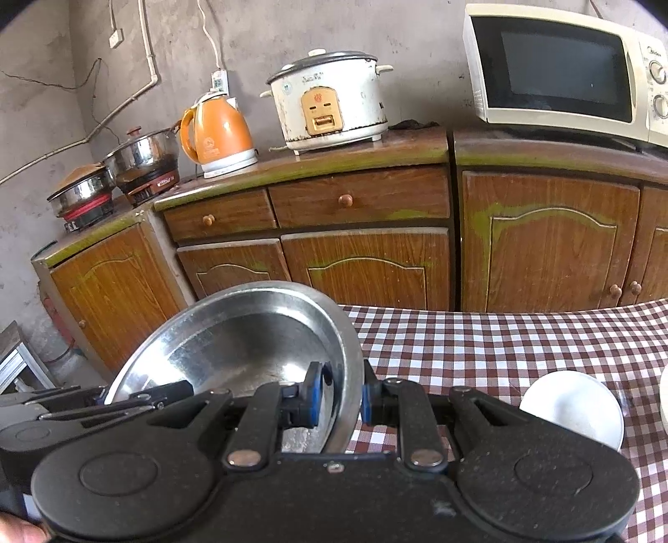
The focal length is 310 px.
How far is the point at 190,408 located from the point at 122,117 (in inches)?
71.41

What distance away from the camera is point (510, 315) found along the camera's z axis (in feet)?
1.53

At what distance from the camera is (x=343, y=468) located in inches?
2.14

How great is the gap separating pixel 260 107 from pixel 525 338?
1105 millimetres

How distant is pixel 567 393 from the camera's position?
26.5cm

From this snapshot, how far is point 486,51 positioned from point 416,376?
0.57m

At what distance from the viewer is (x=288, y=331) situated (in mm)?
179

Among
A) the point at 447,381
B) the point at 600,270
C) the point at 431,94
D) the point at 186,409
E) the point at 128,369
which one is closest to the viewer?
the point at 186,409

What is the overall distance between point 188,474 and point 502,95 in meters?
0.63

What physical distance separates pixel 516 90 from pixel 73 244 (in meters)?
1.17

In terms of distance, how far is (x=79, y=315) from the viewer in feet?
2.47

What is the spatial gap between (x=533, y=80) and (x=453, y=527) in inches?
25.12

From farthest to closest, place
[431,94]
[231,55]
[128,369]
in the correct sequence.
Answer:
[231,55]
[431,94]
[128,369]

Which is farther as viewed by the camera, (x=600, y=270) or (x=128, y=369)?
(x=600, y=270)

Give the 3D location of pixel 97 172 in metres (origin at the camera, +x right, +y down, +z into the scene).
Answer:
(-0.888, -0.448, 0.841)

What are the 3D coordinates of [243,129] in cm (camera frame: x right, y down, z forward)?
(-25.4, -44.8, 74.6)

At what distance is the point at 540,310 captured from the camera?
543mm

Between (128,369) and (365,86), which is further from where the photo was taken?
(365,86)

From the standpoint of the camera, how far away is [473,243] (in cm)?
53.2

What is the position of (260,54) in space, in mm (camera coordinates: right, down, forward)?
(-271, -860, 854)

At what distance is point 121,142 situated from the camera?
1.25 m

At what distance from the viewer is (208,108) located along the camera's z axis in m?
0.69
